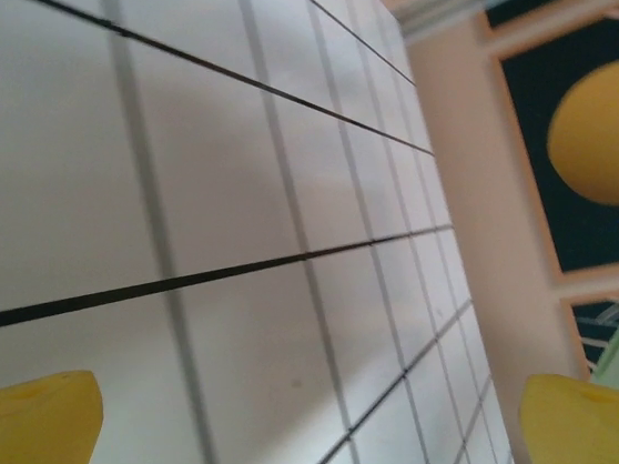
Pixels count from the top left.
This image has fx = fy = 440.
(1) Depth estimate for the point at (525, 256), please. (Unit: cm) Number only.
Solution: 60.6
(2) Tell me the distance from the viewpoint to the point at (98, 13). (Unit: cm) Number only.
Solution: 16.1
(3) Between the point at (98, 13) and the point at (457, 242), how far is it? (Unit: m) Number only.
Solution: 0.573
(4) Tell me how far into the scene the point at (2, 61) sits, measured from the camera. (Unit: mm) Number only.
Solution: 126
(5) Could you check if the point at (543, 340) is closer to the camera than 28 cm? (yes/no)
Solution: No.
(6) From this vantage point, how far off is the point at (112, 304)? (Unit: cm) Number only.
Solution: 13.8
